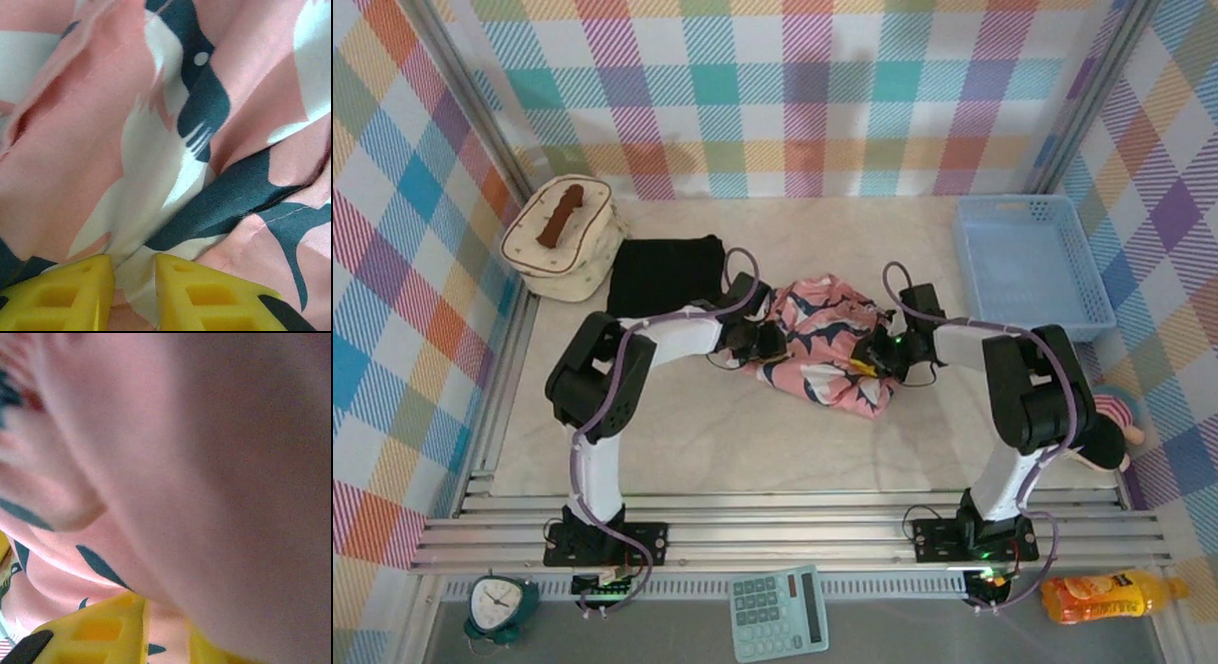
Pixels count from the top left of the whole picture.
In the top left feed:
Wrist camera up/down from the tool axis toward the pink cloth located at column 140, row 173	up
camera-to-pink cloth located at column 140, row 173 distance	3 inches
